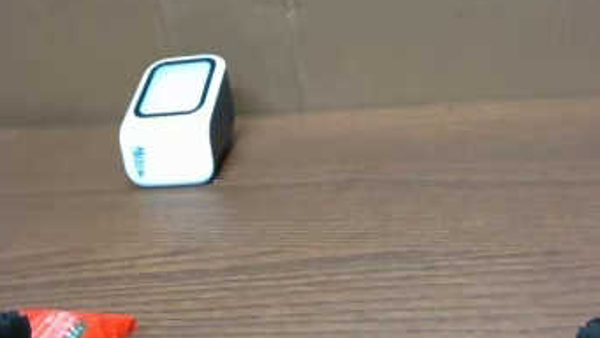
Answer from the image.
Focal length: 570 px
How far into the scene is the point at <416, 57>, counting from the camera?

Close to 0.592 meters.

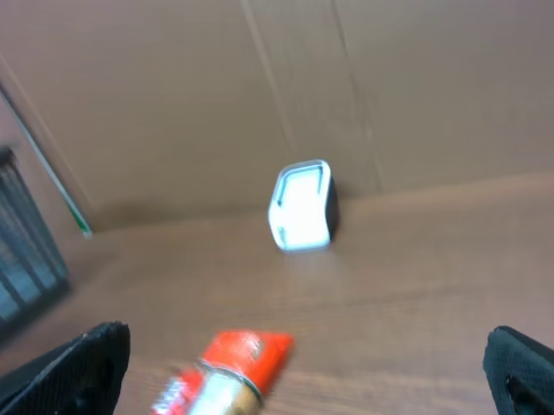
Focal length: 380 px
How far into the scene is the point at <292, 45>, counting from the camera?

Close to 0.589 meters.

